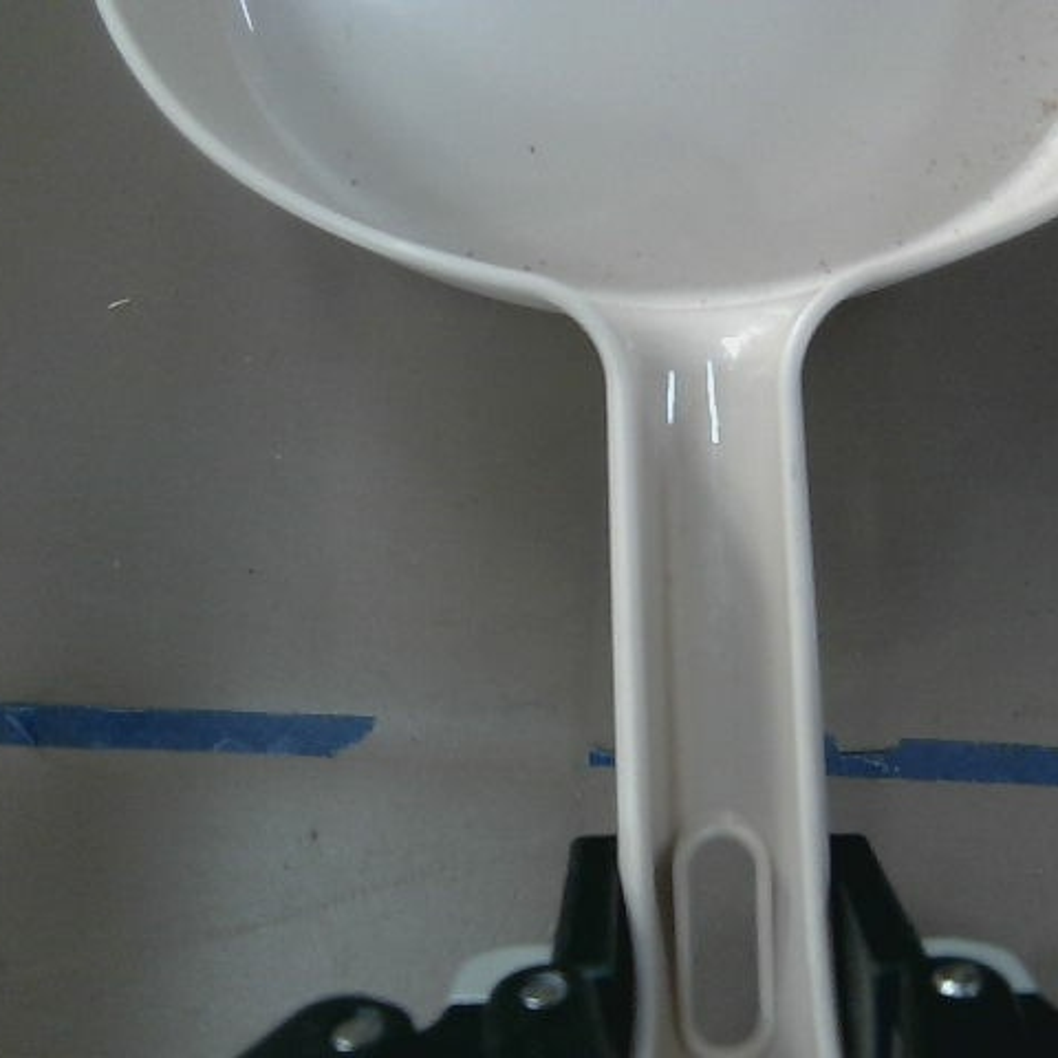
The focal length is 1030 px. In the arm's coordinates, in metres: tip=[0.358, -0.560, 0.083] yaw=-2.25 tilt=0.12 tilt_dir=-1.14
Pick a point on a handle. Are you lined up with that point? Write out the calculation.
Handle: at (721, 832)
Going straight down, the gripper lands at: (716, 898)
Offset right in the image: about -0.001 m
Offset up in the image: about 0.015 m
Image right, in the arm's axes = (cos(yaw), sin(yaw)) = (cos(-2.25), sin(-2.25)) = (-0.628, -0.778)
Image up, in the arm's axes = (-sin(yaw), cos(yaw)) = (0.778, -0.628)
Move = offset right * image right + offset up * image up = -0.001 * (-0.628, -0.778) + 0.015 * (0.778, -0.628) = (0.012, -0.009) m
Target = tip + move = (0.358, -0.560) + (0.012, -0.009) = (0.370, -0.569) m
Length of the move = sqrt(0.012^2 + (-0.009)^2) = 0.015 m
Lined up (within 0.02 m)? 0.015 < 0.02, so yes
